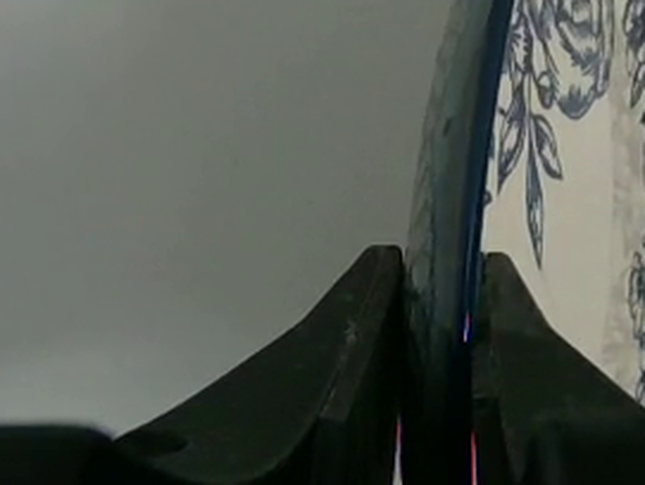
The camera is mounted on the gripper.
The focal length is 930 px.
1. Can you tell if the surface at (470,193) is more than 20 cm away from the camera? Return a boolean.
False
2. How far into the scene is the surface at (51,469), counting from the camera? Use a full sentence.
The distance between the lens and the surface at (51,469) is 4.0 cm.
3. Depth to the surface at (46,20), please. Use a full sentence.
The surface at (46,20) lies at roughly 27.4 cm from the camera.
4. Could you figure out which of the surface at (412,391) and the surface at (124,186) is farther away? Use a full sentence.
As for the surface at (412,391) and the surface at (124,186), the farther away is the surface at (124,186).
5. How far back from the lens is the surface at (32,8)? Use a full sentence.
In camera coordinates, the surface at (32,8) has a depth of 27.2 cm.
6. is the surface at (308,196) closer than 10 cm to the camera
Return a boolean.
False
